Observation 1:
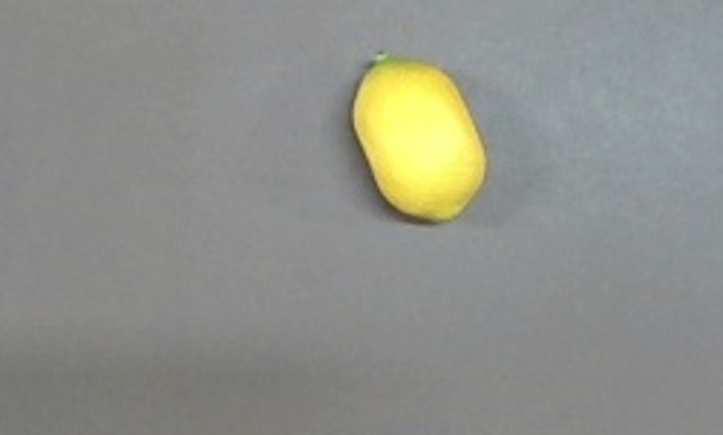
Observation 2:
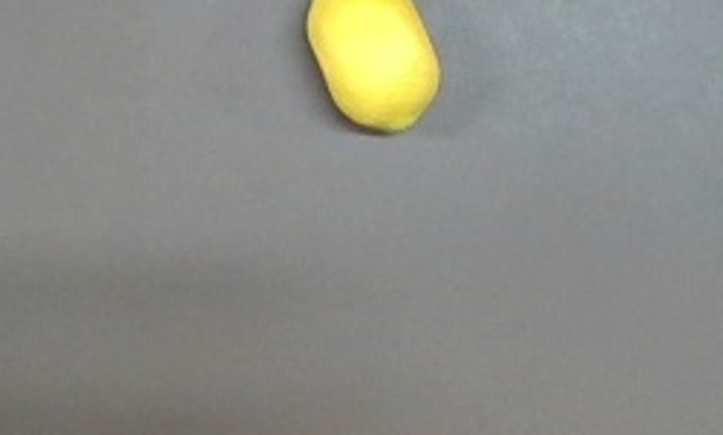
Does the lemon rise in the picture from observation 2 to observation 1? No
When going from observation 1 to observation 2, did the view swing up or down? Down
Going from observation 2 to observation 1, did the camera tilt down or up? Up
